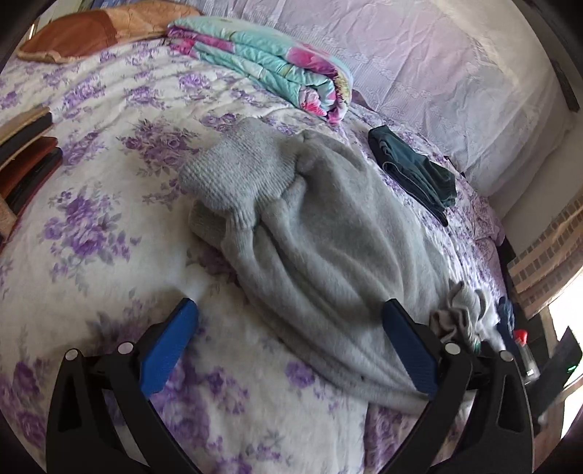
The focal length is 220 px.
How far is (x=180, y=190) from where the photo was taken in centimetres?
13.5

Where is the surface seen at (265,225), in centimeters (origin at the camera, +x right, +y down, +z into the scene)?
(-1.1, -0.6, 10.8)

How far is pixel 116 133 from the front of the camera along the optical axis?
0.404 ft

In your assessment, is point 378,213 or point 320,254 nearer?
point 320,254

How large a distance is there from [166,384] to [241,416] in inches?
1.42

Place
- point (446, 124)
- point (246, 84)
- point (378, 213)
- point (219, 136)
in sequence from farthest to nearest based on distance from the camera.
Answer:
point (446, 124)
point (246, 84)
point (219, 136)
point (378, 213)

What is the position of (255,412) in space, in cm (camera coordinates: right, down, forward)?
(-1.5, 7.8, 7.7)

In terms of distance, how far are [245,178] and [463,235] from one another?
0.827 m

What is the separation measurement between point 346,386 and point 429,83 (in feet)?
2.993

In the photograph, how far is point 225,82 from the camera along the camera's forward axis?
0.914 ft

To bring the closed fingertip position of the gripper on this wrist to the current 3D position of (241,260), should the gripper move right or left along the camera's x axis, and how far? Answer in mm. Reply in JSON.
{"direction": "left", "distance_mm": 20}

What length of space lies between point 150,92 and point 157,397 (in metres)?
0.272

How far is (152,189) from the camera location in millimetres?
121

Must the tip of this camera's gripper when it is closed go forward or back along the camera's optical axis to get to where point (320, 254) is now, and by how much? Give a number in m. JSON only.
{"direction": "back", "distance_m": 0.019}

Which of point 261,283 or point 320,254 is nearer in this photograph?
point 261,283

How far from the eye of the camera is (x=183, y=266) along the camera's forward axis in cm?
10.8

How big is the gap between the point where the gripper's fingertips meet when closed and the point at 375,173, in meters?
0.111

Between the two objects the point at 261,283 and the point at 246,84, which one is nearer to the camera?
the point at 261,283

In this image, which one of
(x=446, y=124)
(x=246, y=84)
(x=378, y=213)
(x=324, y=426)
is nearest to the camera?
(x=324, y=426)

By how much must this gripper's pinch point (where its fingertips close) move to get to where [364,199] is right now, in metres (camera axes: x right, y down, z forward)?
(0.049, -0.060, 0.007)

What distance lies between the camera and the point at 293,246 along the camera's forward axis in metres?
0.101

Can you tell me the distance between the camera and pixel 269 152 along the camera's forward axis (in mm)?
119

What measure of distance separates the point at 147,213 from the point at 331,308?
11.3 cm

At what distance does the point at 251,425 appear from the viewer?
0.072m

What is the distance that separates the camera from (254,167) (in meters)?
0.109

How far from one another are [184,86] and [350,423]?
0.369 m

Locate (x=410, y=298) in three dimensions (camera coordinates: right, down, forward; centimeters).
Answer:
(10.1, 4.9, 16.1)
